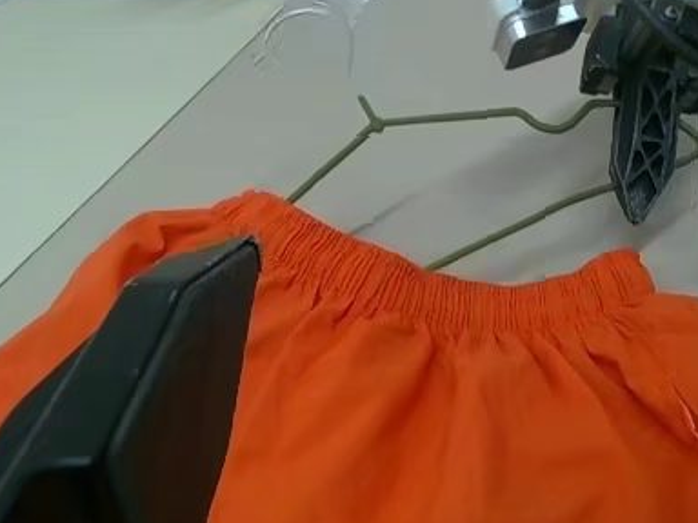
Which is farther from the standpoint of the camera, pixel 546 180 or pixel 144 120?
pixel 144 120

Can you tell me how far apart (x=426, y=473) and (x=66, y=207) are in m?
0.34

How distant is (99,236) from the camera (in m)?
0.47

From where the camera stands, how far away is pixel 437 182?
44.6 cm

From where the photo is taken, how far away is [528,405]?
28.7 cm

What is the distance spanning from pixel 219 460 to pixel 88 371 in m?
0.03

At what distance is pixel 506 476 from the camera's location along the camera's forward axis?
261 millimetres

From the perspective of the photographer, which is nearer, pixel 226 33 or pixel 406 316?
pixel 406 316

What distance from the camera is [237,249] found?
9.8 cm

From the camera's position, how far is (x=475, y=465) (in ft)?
0.88

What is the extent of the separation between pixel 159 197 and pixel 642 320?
1.077ft

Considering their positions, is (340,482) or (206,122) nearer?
(340,482)

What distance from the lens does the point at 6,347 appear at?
0.37 meters

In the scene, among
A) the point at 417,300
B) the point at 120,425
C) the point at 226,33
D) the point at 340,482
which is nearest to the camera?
the point at 120,425

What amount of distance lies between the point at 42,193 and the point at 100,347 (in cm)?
49.7

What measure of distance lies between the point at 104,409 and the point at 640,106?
0.34 metres

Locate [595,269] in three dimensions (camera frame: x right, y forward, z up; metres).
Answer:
(0.115, 0.327, -0.004)

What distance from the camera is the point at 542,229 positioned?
39.1 centimetres

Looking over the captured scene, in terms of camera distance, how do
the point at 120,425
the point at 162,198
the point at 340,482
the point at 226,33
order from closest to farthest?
the point at 120,425, the point at 340,482, the point at 162,198, the point at 226,33

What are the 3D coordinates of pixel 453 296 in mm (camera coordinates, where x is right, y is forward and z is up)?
(51, 344, -16)

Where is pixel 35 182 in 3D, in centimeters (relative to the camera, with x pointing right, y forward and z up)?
(-22.4, 54.4, 5.8)

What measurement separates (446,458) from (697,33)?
0.796ft

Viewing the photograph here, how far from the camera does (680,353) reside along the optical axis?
279 millimetres
